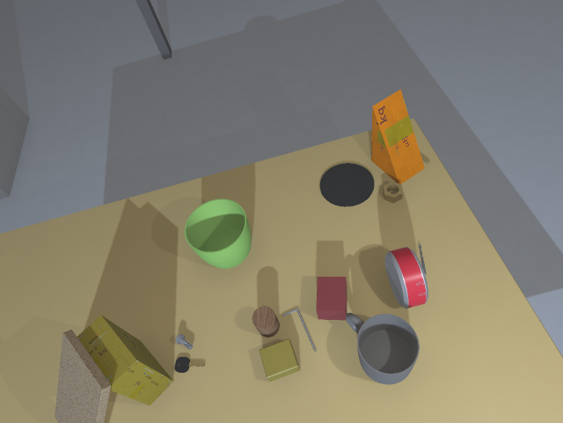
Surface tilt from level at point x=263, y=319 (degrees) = 0
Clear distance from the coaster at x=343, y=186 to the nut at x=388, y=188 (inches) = 0.7
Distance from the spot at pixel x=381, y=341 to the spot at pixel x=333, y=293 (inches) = 3.7
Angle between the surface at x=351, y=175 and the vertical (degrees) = 90
